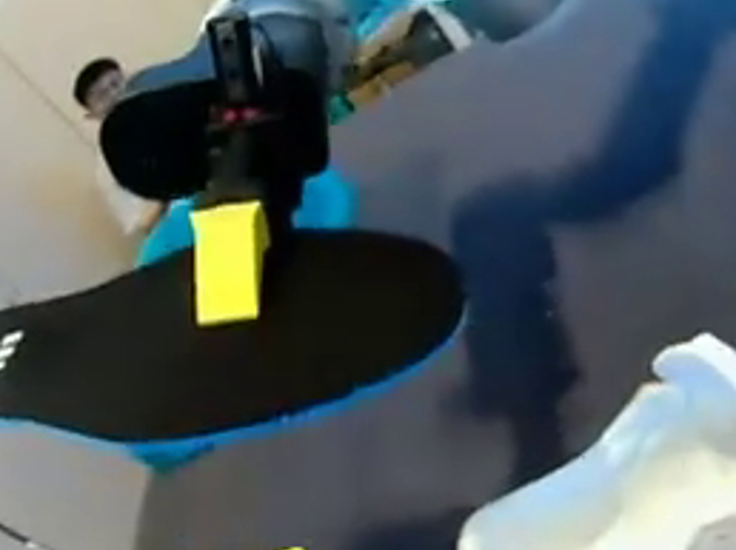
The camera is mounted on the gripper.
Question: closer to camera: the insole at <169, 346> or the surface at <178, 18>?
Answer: the insole at <169, 346>

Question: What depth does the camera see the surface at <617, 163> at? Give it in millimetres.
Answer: about 536 mm

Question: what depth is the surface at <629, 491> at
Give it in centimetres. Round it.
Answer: about 26 cm

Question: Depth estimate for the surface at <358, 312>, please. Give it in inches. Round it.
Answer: about 8 in

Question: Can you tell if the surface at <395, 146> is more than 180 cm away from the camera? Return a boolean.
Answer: false

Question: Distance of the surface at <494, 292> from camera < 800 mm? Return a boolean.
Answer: true

